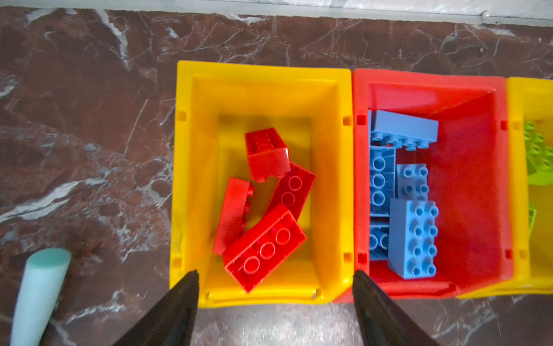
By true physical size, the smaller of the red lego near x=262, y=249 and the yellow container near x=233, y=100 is the red lego.
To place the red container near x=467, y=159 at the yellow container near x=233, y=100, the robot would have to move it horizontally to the left in the image.
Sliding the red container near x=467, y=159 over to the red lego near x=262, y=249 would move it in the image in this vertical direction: down.
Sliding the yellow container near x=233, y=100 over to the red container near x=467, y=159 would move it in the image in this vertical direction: down.
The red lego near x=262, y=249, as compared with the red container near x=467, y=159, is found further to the left in the image.
